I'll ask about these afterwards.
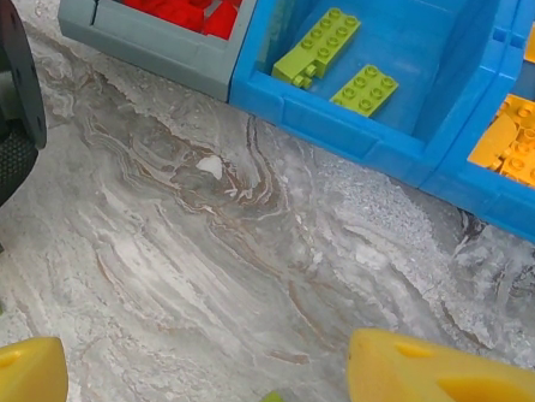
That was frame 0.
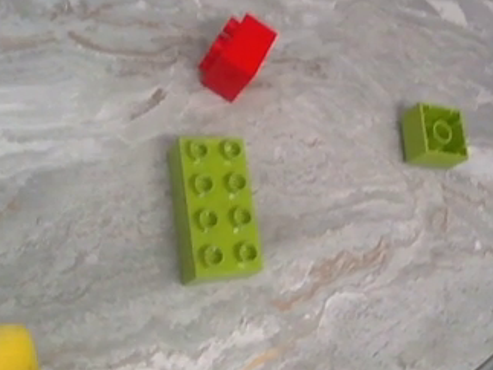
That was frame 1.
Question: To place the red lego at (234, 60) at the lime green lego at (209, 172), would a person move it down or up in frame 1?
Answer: down

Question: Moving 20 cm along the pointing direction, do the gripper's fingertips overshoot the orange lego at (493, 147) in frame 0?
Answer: nope

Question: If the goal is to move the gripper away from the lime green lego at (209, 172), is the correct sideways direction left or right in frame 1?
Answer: right

